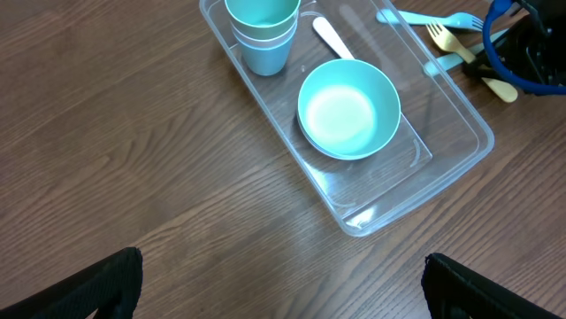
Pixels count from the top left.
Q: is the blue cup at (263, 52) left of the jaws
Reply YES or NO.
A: YES
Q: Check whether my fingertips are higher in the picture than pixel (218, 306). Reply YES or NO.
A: YES.
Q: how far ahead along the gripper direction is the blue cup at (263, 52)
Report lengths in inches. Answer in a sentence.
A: For the fingertips to be even with the blue cup at (263, 52), the arm must advance 10.8 inches.
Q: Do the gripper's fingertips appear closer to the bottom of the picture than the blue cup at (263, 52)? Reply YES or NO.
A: YES.
